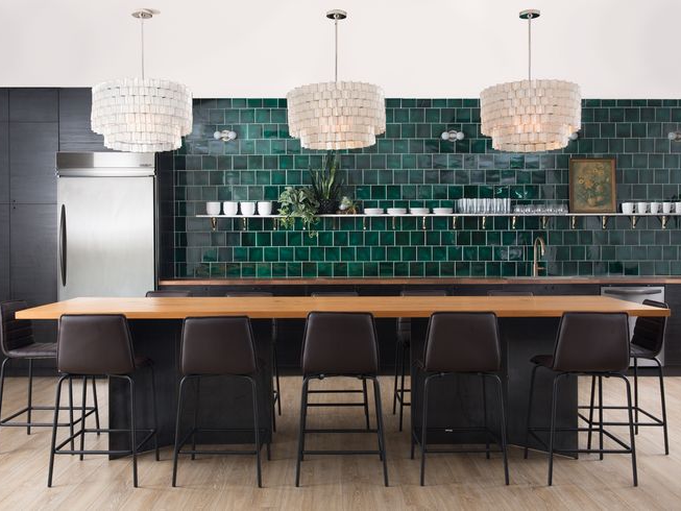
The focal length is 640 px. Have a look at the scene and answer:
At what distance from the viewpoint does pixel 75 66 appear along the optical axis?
617cm

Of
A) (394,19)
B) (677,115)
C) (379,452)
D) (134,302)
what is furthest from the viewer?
(677,115)

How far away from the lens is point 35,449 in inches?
156

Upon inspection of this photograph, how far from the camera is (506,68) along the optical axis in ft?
20.6

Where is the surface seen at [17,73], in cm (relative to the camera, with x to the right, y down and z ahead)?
(-313, -176, 618)

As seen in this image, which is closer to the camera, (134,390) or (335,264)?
(134,390)

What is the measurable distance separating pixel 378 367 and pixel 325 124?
145cm

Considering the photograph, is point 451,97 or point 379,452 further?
point 451,97

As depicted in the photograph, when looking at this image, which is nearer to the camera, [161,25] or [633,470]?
[633,470]

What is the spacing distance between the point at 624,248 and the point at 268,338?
468cm

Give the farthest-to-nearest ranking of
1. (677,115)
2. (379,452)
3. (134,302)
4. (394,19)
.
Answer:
1. (677,115)
2. (394,19)
3. (134,302)
4. (379,452)

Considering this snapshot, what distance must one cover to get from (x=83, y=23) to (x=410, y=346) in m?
4.36

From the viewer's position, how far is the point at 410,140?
7.03 meters

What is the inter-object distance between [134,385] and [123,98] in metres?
1.70

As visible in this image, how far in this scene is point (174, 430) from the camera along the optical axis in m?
3.97

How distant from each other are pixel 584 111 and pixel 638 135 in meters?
0.65

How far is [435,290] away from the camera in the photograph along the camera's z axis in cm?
507

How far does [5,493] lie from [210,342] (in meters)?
1.30

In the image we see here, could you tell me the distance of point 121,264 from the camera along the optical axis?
6.25m

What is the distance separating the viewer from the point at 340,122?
3.75 meters

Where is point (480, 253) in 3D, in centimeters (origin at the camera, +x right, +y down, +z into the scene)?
(153, -2, 702)

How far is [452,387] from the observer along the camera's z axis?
12.9 ft

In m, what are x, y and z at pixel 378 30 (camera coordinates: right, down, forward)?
(0.35, -2.09, 5.96)
